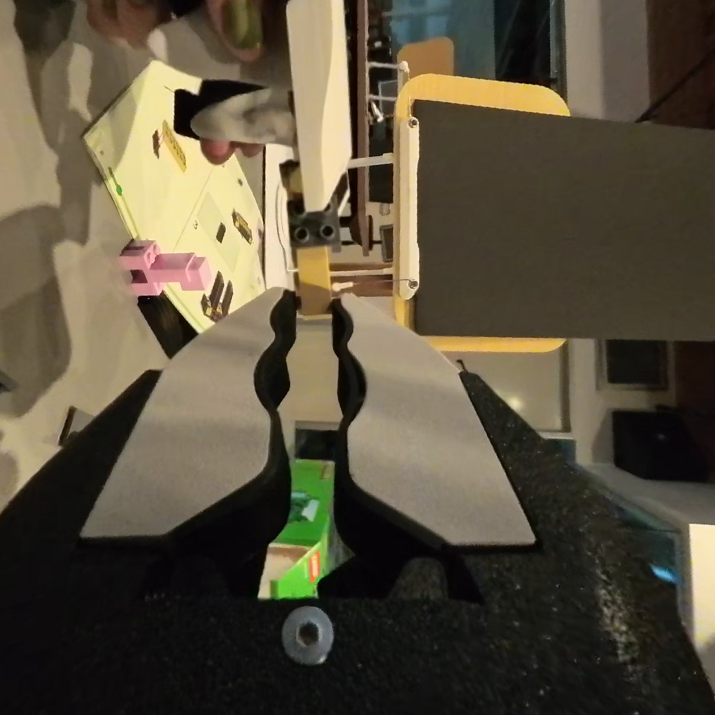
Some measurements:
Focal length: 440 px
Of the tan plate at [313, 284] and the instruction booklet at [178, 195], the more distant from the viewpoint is the instruction booklet.
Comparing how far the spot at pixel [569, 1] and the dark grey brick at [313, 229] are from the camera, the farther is the spot at pixel [569, 1].
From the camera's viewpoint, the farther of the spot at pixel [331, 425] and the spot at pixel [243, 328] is the spot at pixel [331, 425].
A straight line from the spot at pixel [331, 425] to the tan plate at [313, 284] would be 3960 mm long.
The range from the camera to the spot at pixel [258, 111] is 160 mm.
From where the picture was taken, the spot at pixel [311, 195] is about 126 mm away.
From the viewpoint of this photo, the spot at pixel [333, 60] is 114 mm away.
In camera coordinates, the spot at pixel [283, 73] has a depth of 124 mm.
